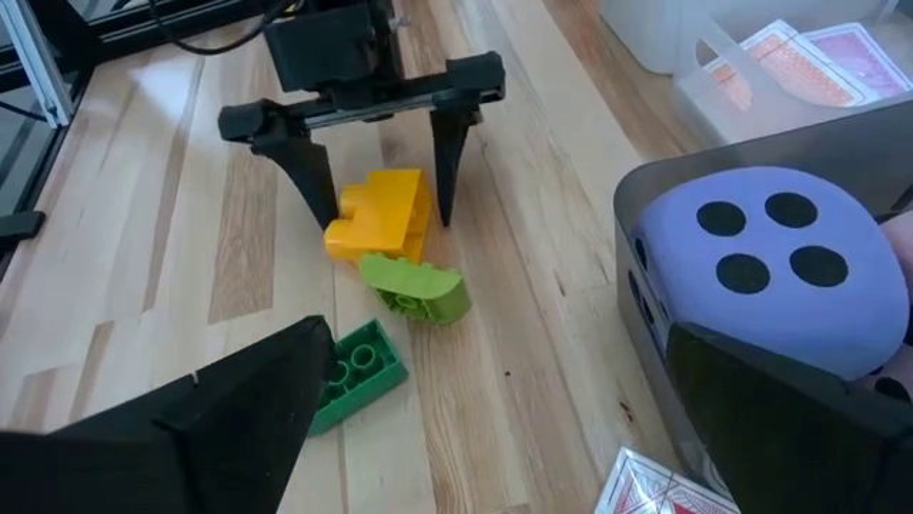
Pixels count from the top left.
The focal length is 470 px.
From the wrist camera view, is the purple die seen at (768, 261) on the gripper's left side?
no

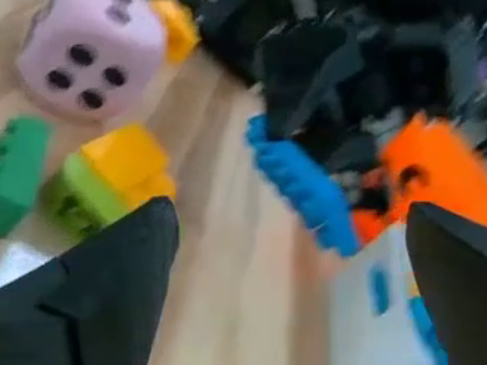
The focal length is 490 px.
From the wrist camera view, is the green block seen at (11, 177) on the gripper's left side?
yes

